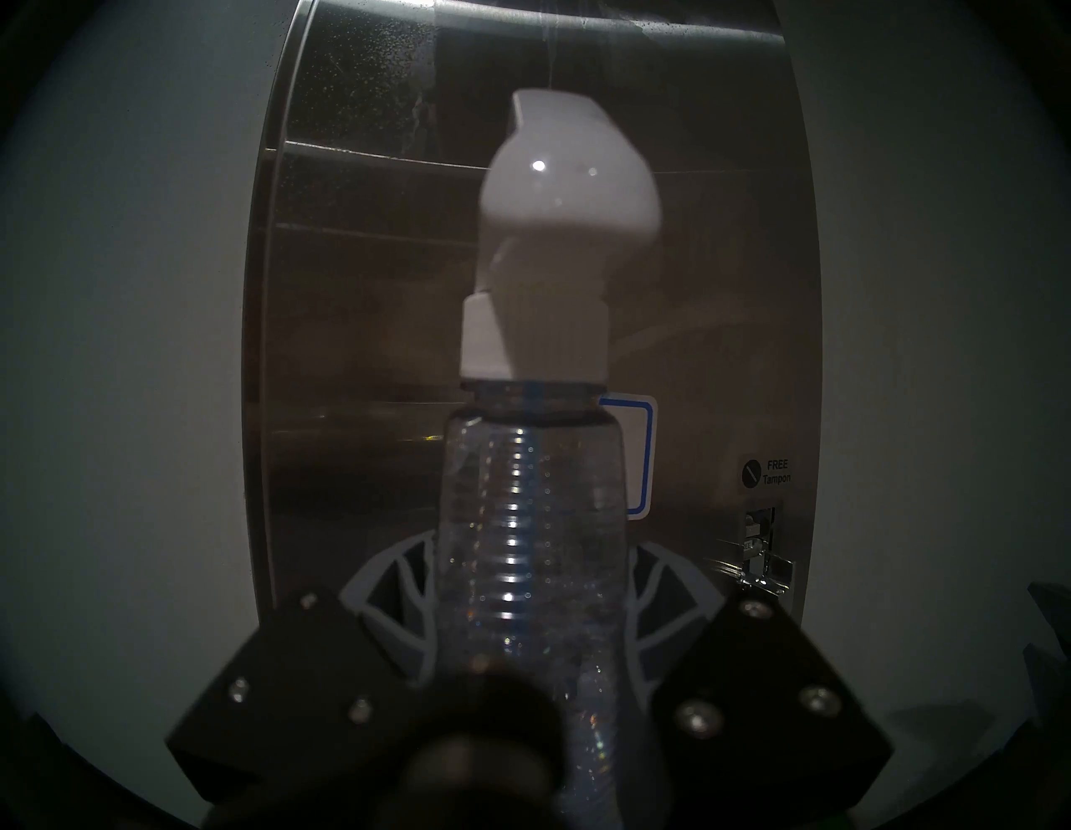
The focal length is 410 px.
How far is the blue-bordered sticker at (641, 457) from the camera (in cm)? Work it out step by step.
Real span ≈ 5.1 cm
Opposite edges: (626, 394), (650, 495)
Span in the image = sqrt((650 - 626)^2 + (495 - 394)^2) = 104 px
Distance = focal length * real span / span in the image = 410 * 5.1 / 104 = 20.1 cm
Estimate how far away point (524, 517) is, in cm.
7.3
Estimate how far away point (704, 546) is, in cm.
21.1
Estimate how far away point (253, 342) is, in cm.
13.0
